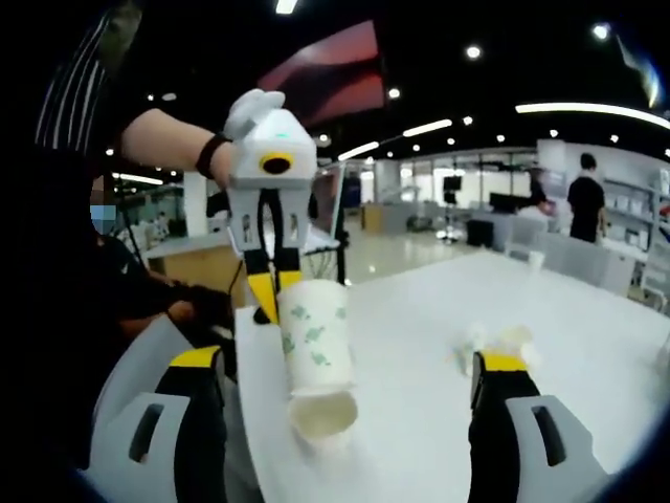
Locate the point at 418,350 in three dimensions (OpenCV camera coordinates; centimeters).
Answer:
(14.1, 19.0, 39.7)

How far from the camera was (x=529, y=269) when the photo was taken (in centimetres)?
75.6

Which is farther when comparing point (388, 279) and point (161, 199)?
point (161, 199)

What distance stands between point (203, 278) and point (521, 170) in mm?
6048

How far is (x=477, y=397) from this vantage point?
68mm

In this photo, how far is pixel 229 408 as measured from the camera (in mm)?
258

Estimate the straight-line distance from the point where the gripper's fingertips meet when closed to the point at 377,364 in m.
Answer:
0.288

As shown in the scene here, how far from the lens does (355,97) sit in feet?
1.659

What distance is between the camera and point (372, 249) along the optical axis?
4.269 m

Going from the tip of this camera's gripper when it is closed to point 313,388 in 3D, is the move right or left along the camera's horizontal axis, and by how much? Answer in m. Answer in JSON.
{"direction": "left", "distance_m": 0.034}

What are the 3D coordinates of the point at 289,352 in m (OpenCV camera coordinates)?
(-0.042, 0.071, 0.148)

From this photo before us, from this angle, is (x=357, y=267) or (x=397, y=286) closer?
(x=397, y=286)

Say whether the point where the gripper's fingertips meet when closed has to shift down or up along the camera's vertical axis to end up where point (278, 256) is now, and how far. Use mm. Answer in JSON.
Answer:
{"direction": "up", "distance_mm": 54}

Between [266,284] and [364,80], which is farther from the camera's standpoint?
[364,80]

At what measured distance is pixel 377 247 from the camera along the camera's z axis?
437.5 cm

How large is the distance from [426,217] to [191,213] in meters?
5.873

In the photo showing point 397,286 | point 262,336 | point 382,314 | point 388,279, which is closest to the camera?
point 262,336

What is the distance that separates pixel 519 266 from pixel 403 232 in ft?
14.286

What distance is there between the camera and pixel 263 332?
1.561 feet

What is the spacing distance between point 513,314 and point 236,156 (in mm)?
664

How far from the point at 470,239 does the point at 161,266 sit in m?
5.008

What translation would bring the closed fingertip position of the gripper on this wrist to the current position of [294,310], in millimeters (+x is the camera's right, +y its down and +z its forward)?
(-51, -13, 36)

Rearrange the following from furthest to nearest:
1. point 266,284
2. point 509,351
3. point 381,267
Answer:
point 381,267 > point 509,351 > point 266,284

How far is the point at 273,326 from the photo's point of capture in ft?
1.651

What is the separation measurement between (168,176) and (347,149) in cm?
493.5

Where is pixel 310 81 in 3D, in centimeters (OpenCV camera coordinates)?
(-12.1, -57.7, 56.5)

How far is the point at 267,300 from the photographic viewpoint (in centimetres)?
17.9
